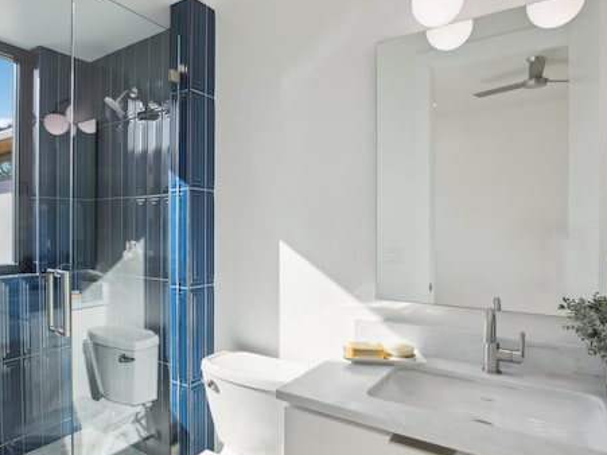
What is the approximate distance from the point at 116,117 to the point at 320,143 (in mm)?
895

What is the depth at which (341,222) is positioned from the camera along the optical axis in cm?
167

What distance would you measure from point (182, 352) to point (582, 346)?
5.02ft

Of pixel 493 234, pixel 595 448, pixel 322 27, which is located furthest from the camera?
pixel 322 27

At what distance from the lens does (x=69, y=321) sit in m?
1.56

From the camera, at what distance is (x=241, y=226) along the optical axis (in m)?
1.93

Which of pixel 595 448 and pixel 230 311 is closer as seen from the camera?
pixel 595 448

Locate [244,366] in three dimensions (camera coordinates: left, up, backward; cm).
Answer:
(25, -57, -164)

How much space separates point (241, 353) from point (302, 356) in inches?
10.8

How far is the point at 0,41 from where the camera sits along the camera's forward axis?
5.20ft

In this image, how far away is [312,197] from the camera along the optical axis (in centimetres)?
172

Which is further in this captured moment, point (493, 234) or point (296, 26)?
point (296, 26)

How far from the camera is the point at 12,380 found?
1663mm

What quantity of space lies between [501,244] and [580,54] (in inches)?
23.7

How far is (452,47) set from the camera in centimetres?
149

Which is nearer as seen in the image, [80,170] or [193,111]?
[80,170]

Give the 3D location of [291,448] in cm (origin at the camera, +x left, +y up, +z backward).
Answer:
(4, -63, -115)

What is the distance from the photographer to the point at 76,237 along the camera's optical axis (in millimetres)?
1597

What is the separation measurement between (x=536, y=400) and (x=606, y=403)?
0.15m

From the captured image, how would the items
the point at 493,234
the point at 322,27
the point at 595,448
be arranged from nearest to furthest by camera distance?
the point at 595,448 < the point at 493,234 < the point at 322,27

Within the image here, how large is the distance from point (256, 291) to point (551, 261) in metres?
1.12

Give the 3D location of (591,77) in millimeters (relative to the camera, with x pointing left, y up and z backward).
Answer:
(-830, 437, -1312)

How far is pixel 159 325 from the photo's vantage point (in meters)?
1.86
